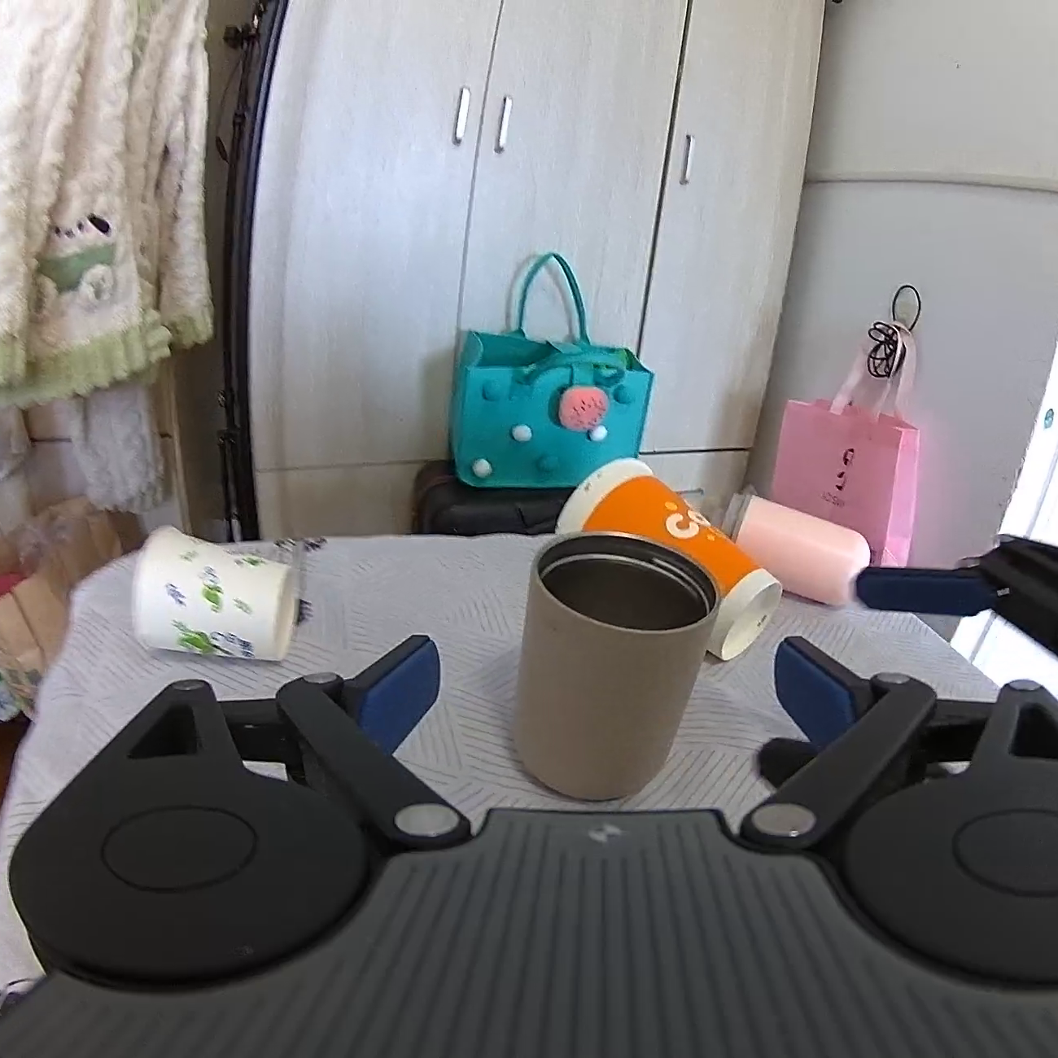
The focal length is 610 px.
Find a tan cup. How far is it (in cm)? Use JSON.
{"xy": [606, 675], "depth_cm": 21.5}
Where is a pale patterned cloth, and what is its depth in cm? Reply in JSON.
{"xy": [448, 587], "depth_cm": 38.8}
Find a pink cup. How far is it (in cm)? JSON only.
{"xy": [804, 554], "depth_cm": 42.8}
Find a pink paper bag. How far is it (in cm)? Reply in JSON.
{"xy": [850, 472], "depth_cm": 101.2}
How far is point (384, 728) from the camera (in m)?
0.111
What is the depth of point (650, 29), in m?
0.856
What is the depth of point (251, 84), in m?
0.799
